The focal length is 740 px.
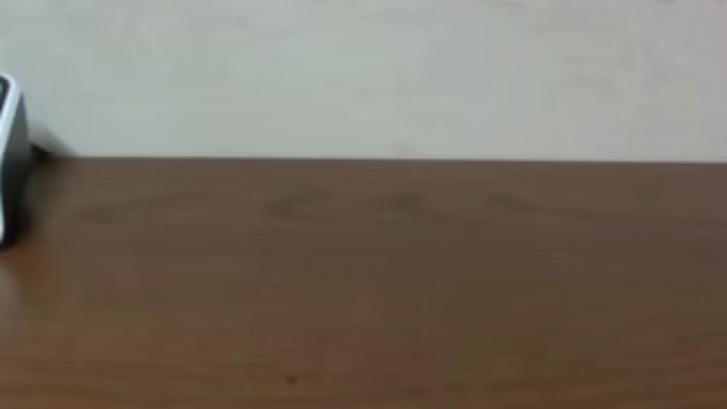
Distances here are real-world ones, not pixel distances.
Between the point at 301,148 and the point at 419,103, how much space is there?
10.1 cm

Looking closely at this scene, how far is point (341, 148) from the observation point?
2.055 ft

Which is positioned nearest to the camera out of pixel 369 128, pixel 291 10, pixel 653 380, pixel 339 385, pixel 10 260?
pixel 339 385

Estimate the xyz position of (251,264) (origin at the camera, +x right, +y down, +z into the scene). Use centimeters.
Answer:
(-7.3, 3.9, 46.9)

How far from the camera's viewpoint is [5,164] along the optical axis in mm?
452

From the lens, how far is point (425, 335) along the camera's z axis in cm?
41.9

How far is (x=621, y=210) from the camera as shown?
0.58 meters

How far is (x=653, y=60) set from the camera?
0.62 metres

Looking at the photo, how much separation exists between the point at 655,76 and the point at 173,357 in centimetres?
44.6

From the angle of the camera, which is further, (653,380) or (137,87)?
(137,87)

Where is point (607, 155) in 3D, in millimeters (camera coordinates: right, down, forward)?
(196, -38, 655)

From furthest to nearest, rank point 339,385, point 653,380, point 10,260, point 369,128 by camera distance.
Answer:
point 369,128
point 10,260
point 653,380
point 339,385

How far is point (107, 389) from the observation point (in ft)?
1.15

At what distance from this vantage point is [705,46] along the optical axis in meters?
0.62

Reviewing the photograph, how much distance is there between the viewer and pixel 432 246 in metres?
0.51

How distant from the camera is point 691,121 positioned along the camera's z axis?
25.60 inches

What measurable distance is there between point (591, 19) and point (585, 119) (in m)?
0.08

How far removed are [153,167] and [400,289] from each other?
0.820ft

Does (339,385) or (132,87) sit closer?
(339,385)

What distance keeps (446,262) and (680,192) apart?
9.14 inches

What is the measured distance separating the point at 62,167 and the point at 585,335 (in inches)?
16.15

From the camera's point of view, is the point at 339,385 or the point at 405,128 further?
the point at 405,128

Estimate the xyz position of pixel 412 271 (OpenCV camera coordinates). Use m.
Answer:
(0.029, 0.043, 0.480)
